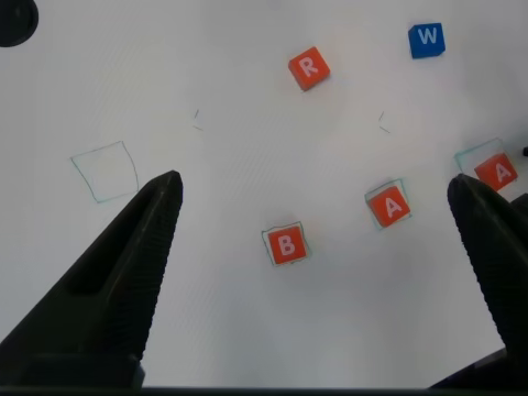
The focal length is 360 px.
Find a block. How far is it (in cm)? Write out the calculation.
Location: (309, 69)
Opposite edges: (300, 55), (318, 83)
Span in pixels = √((318 - 300)² + (83 - 55)²) = 33 px
Physical span ≈ 3.1 cm
Depth = focal length × physical span / span in pixels = 360 × 3.1 / 33 = 33.8 cm
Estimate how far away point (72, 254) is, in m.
0.324
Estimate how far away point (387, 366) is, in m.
0.353
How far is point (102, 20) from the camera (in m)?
0.334
